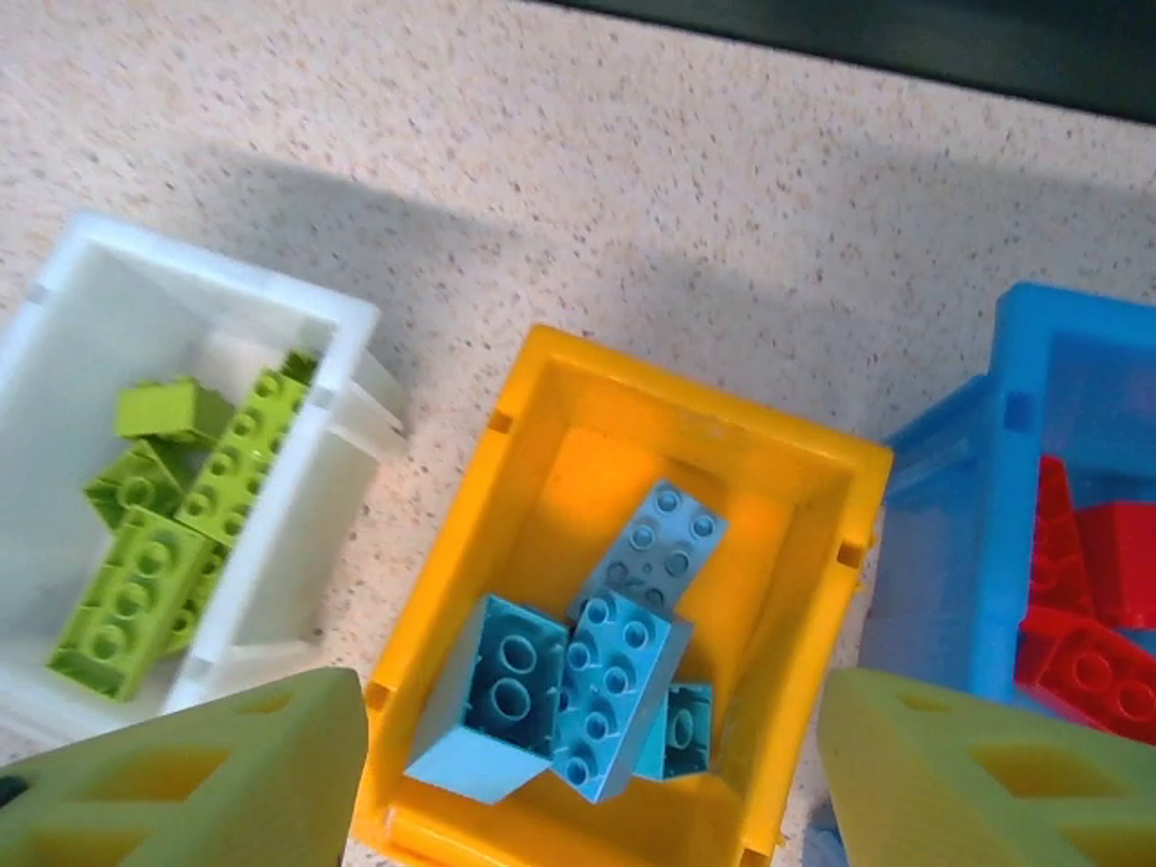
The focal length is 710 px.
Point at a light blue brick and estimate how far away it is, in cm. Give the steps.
Pixel: (483, 741)
Endpoints: (466, 795), (530, 611)
Apparent span = √((530 - 466)² + (795 - 611)²) = 195 px
True span ≈ 6.1 cm
Distance from the camera = focal length × true span / apparent span = 710 × 6.1 / 195 = 22.2 cm
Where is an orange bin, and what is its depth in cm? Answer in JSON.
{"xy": [587, 425], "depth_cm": 28.5}
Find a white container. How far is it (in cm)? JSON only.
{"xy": [130, 306], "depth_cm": 26.6}
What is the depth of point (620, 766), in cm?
22.7
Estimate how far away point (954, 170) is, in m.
0.320
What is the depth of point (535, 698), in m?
0.226
